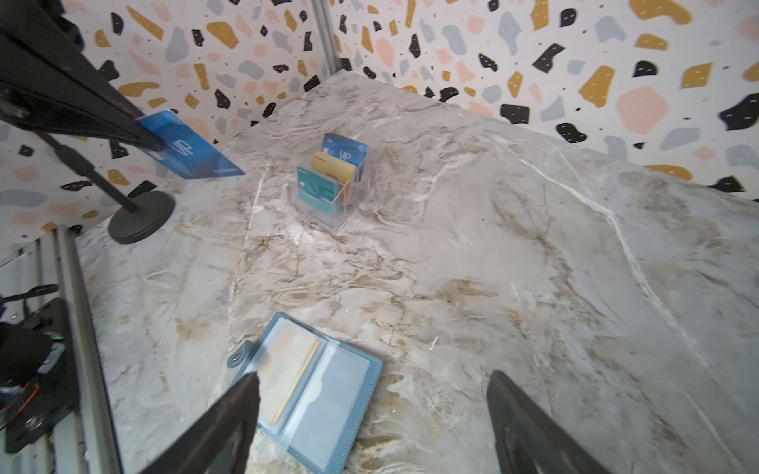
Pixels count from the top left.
Prompt: how far from the blue VIP card at pixel (188,155) are the gripper tips right now
Response: 192 mm

